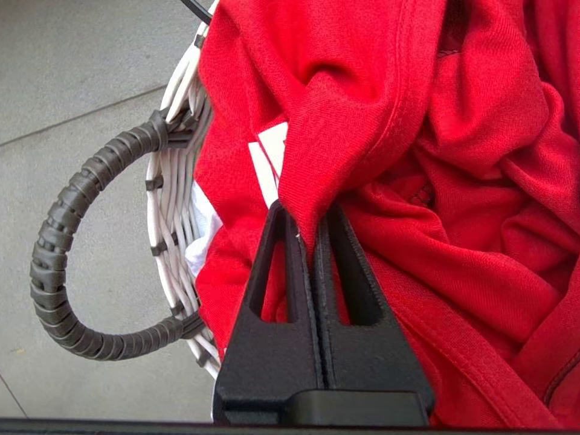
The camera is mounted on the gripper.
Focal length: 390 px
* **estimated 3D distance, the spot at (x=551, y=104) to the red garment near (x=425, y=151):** 46 mm
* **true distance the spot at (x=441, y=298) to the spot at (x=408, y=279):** 12 mm
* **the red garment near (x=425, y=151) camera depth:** 126 mm
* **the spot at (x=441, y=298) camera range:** 127 mm
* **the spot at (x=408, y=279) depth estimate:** 127 mm
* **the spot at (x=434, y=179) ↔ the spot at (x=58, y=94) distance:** 522 mm
